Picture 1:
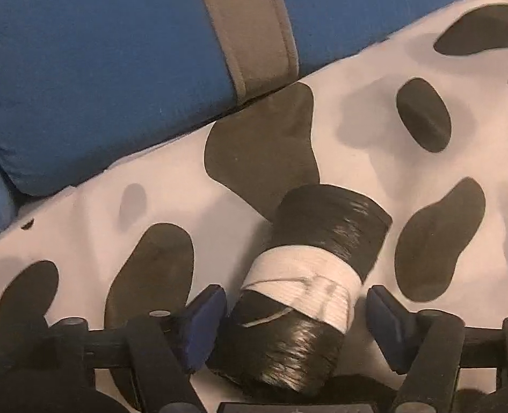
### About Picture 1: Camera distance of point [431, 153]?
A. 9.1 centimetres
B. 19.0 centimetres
B

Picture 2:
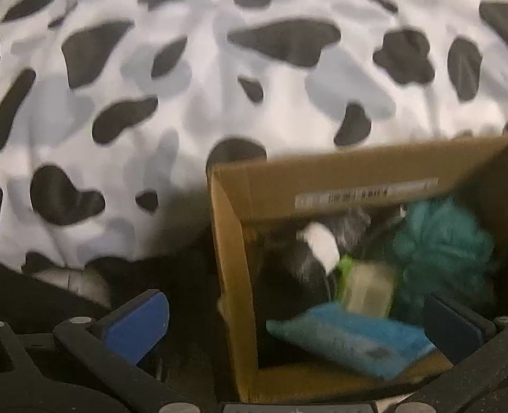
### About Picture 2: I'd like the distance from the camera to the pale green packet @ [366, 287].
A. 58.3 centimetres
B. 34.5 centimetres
B

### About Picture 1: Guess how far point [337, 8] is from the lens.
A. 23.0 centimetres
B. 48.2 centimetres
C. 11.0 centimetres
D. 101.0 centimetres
A

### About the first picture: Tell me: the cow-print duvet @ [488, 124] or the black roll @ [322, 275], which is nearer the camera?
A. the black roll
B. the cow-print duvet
A

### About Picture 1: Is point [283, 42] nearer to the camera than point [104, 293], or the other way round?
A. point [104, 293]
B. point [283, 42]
A

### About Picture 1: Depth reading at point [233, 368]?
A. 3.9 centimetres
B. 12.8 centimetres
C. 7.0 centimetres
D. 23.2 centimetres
B

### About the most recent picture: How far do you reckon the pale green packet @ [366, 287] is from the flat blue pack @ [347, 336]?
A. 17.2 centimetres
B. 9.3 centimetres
B

